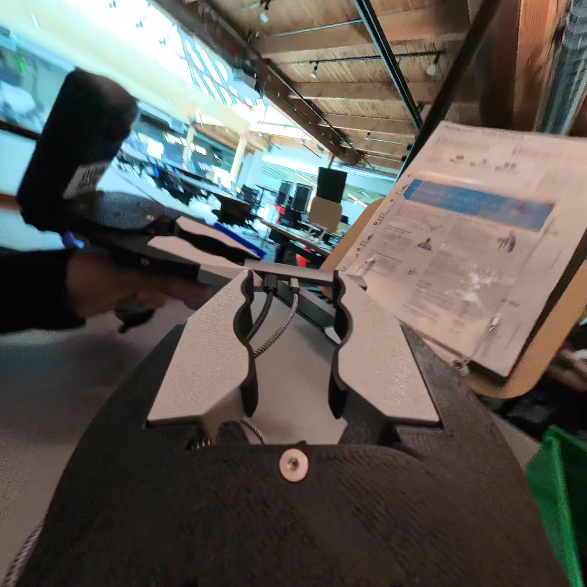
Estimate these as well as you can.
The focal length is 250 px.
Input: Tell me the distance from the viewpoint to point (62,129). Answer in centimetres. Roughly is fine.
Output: 15
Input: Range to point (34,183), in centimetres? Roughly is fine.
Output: 17
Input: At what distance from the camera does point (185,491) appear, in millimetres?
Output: 46
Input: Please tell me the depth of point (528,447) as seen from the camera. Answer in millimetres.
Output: 408
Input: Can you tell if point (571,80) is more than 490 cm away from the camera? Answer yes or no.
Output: No.
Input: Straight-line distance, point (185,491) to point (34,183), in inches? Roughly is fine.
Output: 9
